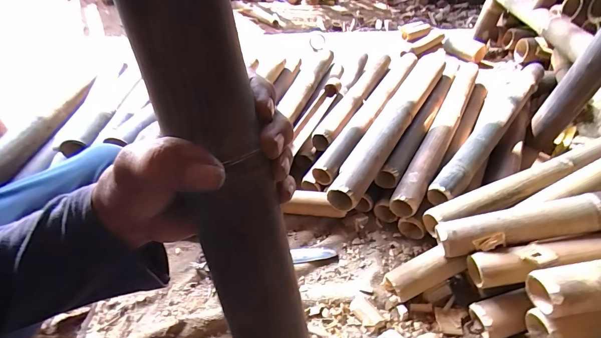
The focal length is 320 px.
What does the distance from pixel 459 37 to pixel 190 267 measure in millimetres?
1319

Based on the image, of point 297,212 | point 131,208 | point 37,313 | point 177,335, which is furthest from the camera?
point 297,212

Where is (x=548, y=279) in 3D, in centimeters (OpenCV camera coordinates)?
(32.2, 14.4, 41.4)

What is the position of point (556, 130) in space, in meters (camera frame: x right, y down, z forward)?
(0.648, -0.097, 0.806)

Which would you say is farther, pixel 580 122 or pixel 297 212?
pixel 580 122

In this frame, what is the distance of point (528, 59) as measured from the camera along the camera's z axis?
1.084 metres

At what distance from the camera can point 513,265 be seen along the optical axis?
467 mm

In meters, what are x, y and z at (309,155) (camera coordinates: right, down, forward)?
(0.024, -0.034, 0.827)

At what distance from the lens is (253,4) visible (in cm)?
238.3

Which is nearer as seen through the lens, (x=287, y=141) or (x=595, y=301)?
(x=287, y=141)

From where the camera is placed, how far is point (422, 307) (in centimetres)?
55.5

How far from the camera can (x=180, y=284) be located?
614 millimetres

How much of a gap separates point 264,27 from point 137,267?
2.180m

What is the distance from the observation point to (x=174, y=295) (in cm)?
59.9

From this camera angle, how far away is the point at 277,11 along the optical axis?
2289 millimetres

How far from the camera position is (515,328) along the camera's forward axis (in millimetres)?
481

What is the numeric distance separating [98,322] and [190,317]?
167 mm

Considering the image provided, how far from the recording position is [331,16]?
2.182 m

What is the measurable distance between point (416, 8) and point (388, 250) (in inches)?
81.81

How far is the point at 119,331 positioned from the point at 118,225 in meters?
0.460

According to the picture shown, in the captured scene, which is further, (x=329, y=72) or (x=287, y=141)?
(x=329, y=72)

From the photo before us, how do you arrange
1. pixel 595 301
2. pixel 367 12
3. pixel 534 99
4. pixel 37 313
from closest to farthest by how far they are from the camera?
pixel 37 313 → pixel 595 301 → pixel 534 99 → pixel 367 12

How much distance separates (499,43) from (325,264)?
3.643 ft
